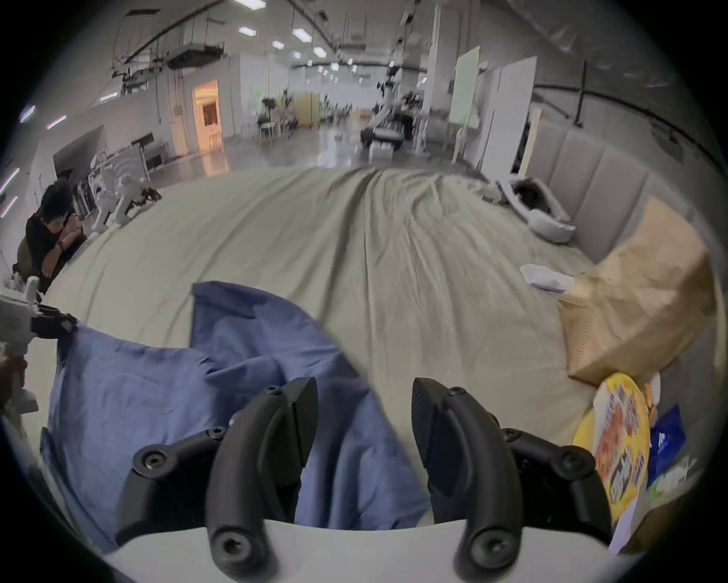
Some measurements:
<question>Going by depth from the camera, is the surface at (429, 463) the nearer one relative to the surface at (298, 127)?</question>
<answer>yes</answer>
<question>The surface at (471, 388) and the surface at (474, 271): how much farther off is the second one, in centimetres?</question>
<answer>roughly 11.8 cm</answer>
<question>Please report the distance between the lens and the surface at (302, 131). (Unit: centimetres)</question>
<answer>roughly 474.3 cm</answer>
